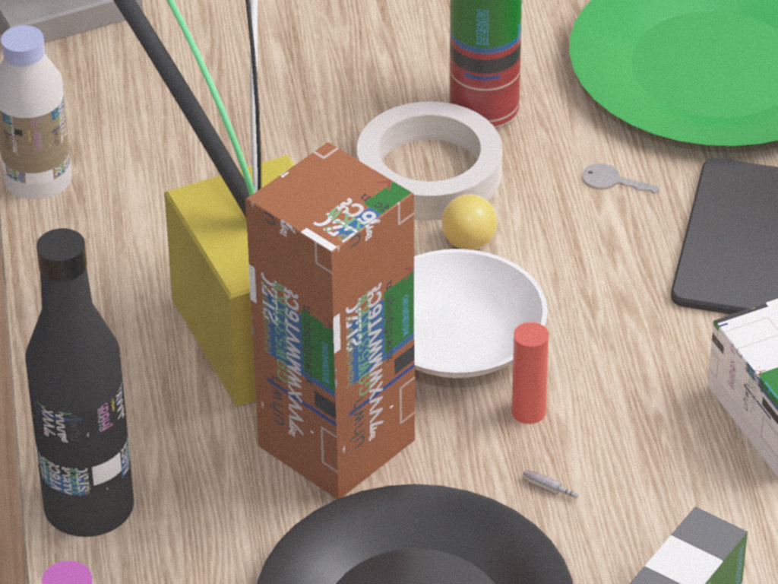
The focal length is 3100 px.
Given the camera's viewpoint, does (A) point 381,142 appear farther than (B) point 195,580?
Yes

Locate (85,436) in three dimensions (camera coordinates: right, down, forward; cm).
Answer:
(-19.3, 9.2, 196.6)

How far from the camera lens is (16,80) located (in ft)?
7.249

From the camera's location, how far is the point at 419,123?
2.310 metres

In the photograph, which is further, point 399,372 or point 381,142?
point 381,142

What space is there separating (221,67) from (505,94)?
23.2cm

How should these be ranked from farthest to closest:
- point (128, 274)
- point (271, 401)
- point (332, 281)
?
1. point (128, 274)
2. point (271, 401)
3. point (332, 281)

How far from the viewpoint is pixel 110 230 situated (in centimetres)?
225.0

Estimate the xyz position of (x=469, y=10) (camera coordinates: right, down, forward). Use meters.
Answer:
(0.059, -0.205, 2.252)

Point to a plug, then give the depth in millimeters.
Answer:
(547, 483), 2051 millimeters

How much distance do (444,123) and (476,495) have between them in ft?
1.254

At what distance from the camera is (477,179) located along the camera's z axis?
7.387 feet

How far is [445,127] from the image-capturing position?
231.1 centimetres

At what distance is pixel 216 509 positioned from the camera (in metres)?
2.047

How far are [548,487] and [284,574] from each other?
0.192 metres

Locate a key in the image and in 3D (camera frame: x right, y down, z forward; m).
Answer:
(611, 178), at (0.164, -0.084, 2.283)

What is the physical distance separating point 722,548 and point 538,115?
50.0cm

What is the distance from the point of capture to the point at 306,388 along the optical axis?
2004 mm

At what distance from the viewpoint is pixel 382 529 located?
2018 mm
